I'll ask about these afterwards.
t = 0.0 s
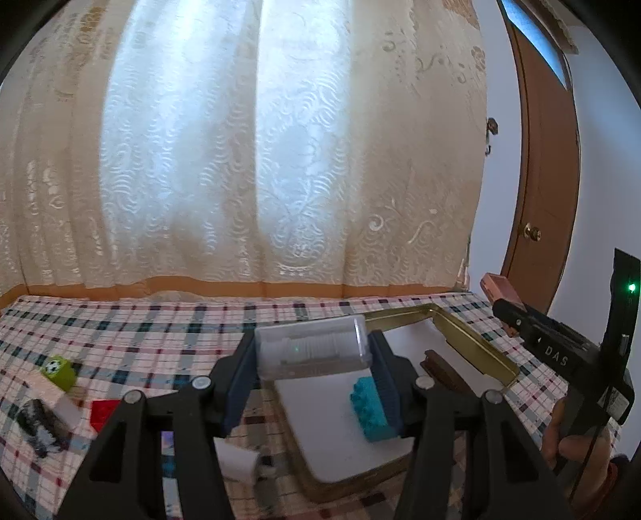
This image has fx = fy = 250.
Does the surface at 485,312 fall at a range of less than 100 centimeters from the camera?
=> Yes.
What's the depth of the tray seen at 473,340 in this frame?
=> ~29.6 centimeters.
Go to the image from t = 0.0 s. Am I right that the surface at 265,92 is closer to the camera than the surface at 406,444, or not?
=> No.
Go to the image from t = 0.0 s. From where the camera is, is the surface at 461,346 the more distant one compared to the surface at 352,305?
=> No.
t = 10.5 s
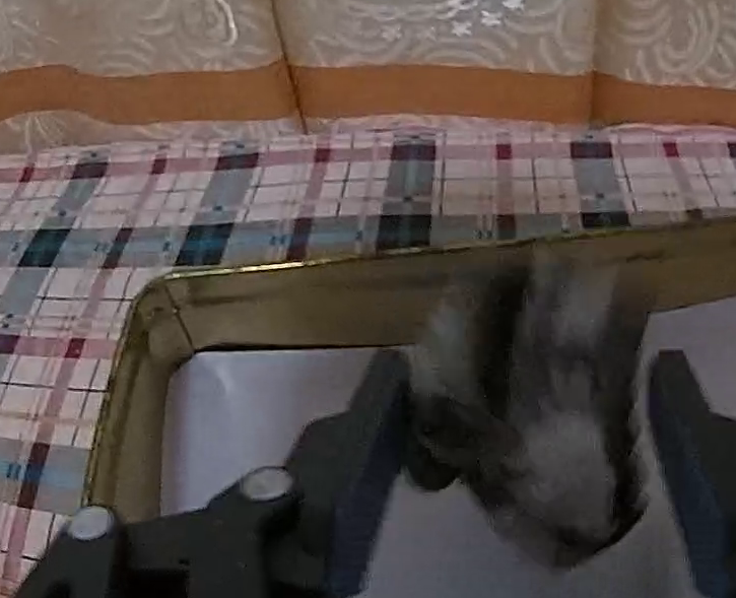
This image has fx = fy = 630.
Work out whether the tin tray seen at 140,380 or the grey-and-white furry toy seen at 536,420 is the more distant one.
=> The tin tray.
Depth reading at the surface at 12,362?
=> ~22.2 centimeters.
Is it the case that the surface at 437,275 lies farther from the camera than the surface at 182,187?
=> No.
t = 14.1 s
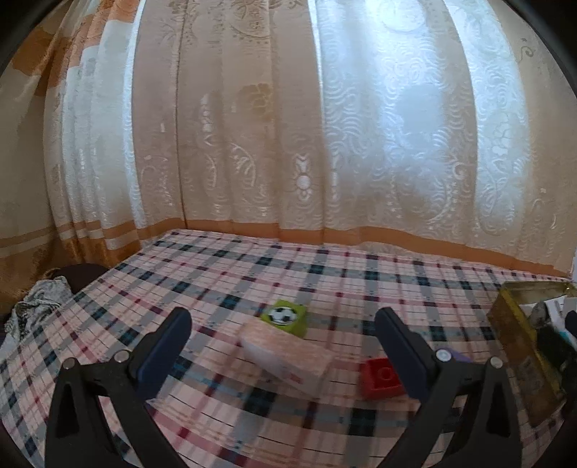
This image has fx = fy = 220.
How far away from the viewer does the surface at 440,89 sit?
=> ~20.6 centimeters.
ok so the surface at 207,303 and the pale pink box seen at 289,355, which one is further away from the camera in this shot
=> The surface at 207,303.
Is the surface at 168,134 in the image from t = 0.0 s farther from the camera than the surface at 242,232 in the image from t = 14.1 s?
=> No.
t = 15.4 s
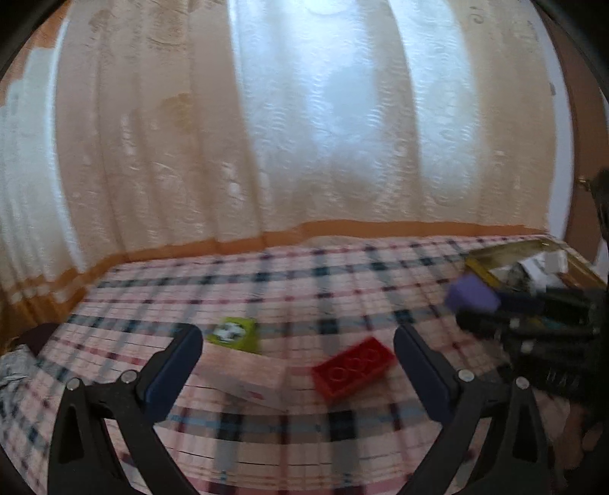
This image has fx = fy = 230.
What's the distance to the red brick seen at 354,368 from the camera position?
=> ~16.4 centimeters.
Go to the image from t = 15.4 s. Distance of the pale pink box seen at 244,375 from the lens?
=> ~14.1 centimeters.
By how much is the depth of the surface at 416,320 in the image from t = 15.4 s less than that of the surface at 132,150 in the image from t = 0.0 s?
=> 4.1 centimeters.
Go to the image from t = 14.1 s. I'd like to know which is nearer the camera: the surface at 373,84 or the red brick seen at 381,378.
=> The red brick seen at 381,378.
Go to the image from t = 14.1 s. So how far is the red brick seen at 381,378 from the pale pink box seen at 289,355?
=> ~7.7 centimeters.
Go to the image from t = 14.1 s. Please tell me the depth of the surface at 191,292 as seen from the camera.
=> ~27.7 centimeters.
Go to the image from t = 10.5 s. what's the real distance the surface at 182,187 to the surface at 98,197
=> ~4.6 centimeters.
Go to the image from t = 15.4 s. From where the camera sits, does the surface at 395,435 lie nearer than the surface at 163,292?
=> Yes.
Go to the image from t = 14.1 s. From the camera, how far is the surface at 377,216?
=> ~36.9 centimeters.
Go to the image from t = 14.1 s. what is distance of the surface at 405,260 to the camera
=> ~33.5 centimeters.
